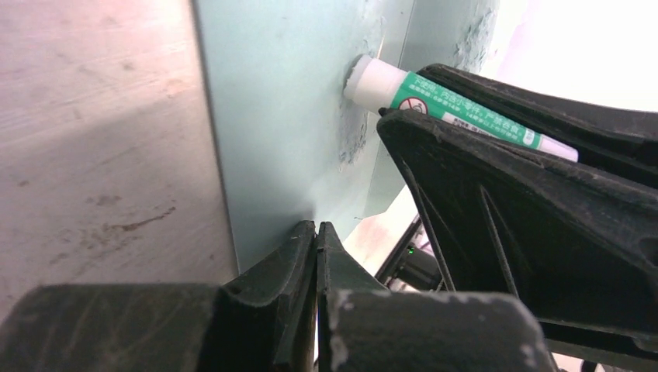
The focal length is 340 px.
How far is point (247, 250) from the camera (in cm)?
11.7
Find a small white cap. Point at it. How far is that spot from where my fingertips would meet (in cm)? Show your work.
Where the fingertips would meet: at (315, 228), depth: about 14.9 cm
Small white cap: at (375, 79), depth: about 11.6 cm
Forward = object depth - fingertip depth = 11.6 - 14.9 = -3.3 cm
Right of the fingertips: about 2.2 cm
Down from the fingertips: about -5.5 cm
Total distance = sqrt(forward^2 + right^2 + down^2) = sqrt((-3.3)^2 + 2.2^2 + (-5.5)^2) = 6.8 cm
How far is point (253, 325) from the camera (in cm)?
4.6
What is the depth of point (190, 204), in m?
0.08
